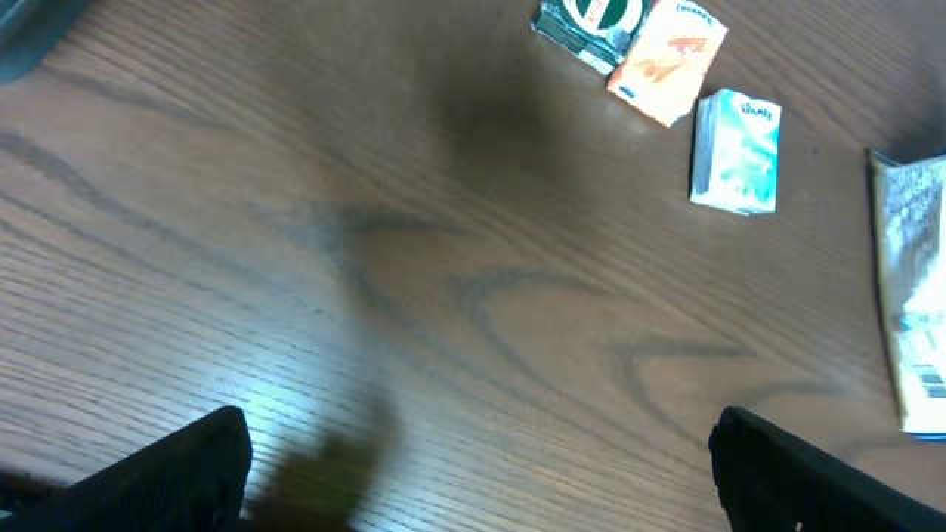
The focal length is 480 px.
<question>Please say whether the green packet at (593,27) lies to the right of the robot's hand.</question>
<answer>yes</answer>
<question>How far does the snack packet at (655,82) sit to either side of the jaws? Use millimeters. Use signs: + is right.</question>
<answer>+113</answer>
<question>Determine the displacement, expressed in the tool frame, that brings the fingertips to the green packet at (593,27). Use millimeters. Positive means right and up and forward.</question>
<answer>+72, +76, +255</answer>
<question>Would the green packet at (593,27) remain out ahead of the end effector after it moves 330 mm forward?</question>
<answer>no</answer>
